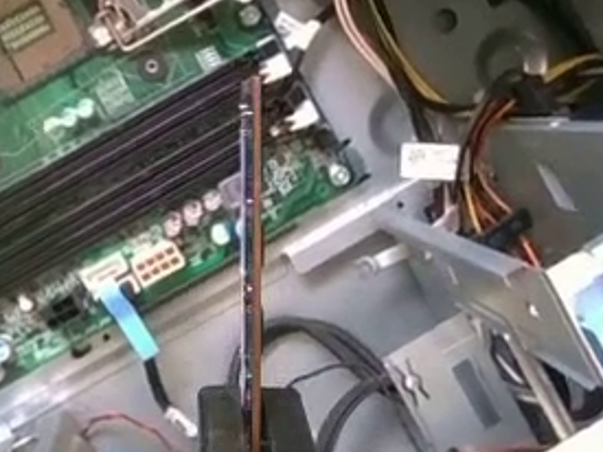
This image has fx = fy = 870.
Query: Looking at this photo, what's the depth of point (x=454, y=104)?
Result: The depth is 353 mm.
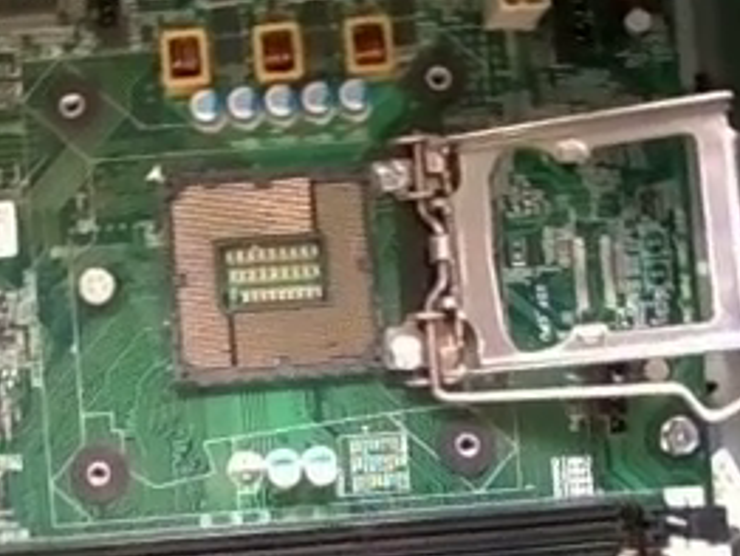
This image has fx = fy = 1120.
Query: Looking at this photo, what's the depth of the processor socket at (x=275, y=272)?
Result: The depth is 229 mm.
